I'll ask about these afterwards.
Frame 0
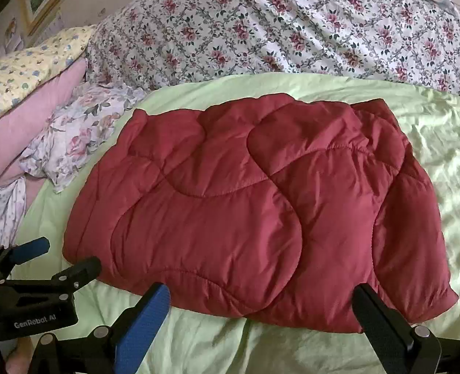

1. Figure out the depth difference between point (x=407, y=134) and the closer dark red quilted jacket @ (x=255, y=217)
13.9 cm
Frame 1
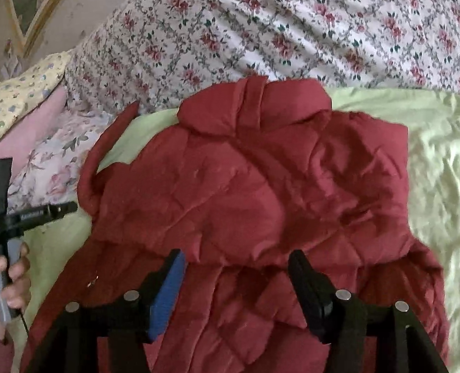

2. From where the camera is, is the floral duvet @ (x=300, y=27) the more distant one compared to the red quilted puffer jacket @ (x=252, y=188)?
Yep
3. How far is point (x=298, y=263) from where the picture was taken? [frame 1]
9.4 cm
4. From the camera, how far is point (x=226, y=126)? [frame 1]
33.8 cm
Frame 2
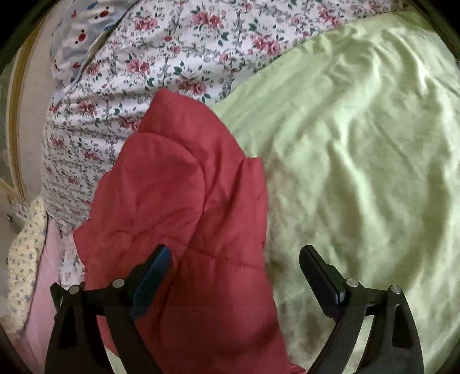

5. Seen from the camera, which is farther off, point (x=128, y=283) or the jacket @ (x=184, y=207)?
The jacket @ (x=184, y=207)
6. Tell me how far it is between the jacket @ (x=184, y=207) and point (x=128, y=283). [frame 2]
7.6 cm
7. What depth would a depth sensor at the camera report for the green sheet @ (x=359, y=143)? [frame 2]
11.9 cm
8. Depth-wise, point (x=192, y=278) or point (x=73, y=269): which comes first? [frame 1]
Point (x=192, y=278)
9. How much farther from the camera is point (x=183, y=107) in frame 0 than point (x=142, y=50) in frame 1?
14.4 cm
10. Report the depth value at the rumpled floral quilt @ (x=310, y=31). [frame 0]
44.9 cm
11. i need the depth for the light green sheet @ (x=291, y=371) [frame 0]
15.2 cm
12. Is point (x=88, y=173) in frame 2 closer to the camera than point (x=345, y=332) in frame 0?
Nope
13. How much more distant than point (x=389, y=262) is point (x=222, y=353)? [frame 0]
5.7 cm
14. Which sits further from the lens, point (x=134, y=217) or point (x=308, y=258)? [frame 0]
Point (x=134, y=217)
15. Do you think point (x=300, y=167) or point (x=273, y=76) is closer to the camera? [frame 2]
Point (x=300, y=167)
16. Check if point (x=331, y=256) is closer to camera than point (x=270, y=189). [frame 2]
Yep
